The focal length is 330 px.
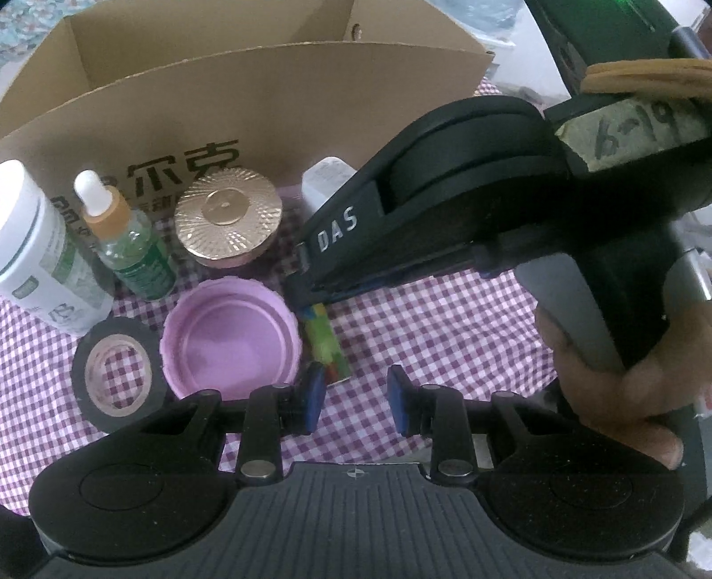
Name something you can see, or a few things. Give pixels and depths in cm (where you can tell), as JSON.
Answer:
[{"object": "black tape roll", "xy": [118, 374], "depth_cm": 14.8}, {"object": "gold-lidded jar", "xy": [227, 214], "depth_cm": 15.7}, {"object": "open cardboard box", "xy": [249, 103], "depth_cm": 14.2}, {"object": "white jar", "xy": [36, 241]}, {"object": "tube", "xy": [325, 343], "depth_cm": 17.5}, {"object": "dropper bottle", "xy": [129, 241], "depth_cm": 12.6}]

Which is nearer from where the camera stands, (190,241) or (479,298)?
(190,241)

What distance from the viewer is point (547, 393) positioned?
7.95 inches

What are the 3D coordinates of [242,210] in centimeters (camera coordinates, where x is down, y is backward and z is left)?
(-4.2, -16.0, 5.8)

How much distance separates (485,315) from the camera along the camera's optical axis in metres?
0.217

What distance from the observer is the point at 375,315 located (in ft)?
0.661

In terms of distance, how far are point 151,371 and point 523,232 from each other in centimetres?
17.5

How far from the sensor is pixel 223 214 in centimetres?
15.6

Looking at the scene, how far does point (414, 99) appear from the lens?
0.181 m

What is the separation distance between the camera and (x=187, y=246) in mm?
148

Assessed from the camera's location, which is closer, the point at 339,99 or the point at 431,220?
the point at 431,220

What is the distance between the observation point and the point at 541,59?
1173 millimetres

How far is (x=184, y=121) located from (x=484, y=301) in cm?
21.3

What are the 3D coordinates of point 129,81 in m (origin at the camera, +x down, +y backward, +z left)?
(-0.090, -0.097, 0.097)

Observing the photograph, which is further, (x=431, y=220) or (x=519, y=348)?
(x=519, y=348)

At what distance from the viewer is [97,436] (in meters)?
0.137

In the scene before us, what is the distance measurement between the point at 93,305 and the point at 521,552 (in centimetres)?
20.8

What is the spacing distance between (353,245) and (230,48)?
0.325 m
